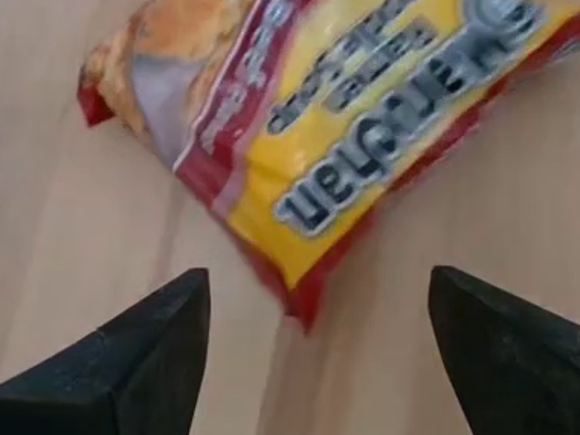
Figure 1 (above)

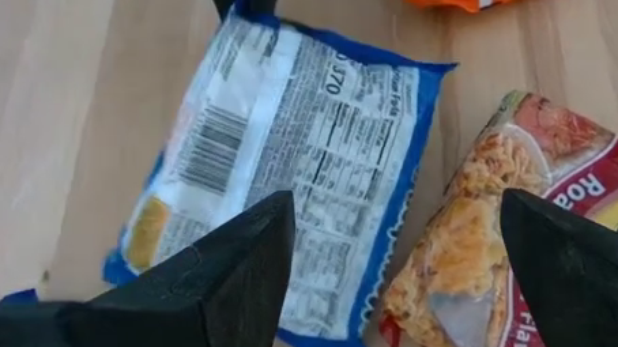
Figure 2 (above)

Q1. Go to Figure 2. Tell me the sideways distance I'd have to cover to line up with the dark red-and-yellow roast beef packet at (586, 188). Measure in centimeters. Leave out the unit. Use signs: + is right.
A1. +8.1

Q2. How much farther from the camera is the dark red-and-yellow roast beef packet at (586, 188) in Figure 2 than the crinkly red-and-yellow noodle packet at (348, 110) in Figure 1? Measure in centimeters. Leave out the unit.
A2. 3.9

